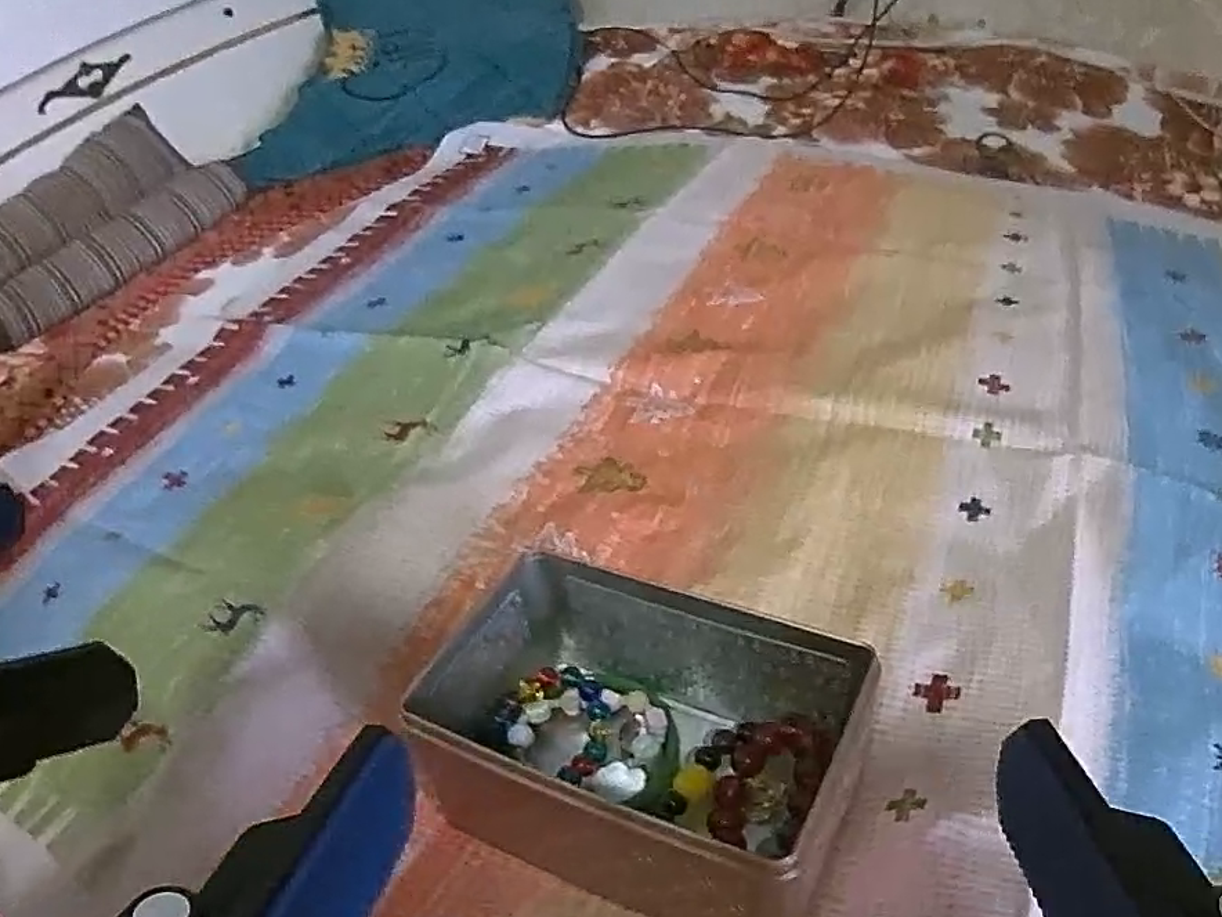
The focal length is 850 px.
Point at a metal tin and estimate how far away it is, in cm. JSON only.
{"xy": [725, 667], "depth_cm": 31.5}
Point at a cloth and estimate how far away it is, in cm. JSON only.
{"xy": [448, 24], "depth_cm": 94.8}
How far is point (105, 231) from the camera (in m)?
0.692
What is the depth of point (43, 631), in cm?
35.7
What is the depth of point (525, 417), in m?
0.492
